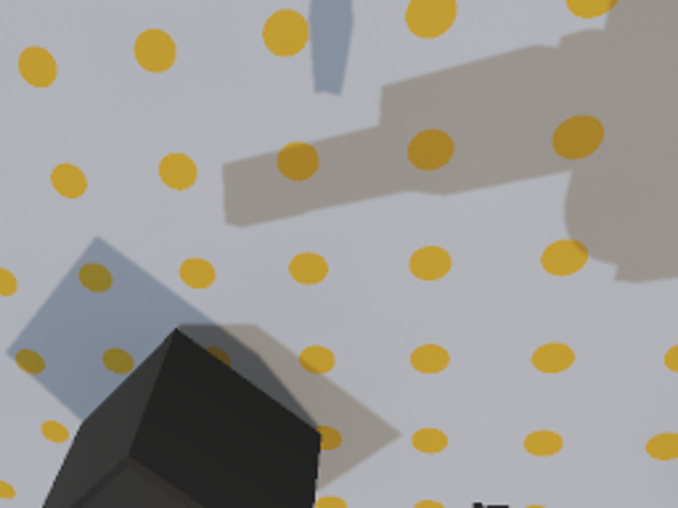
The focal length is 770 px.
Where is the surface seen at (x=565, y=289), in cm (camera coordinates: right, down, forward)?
(4.0, 0.7, 15.5)

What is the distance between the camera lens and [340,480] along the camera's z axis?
183 millimetres

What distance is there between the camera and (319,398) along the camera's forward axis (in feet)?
0.561

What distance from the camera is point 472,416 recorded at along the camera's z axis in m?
0.171

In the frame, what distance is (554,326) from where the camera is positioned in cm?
15.9

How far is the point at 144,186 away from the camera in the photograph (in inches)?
5.79

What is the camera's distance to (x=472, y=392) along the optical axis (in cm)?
16.8

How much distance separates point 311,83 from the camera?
0.448 ft

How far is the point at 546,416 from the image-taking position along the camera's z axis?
0.170 meters
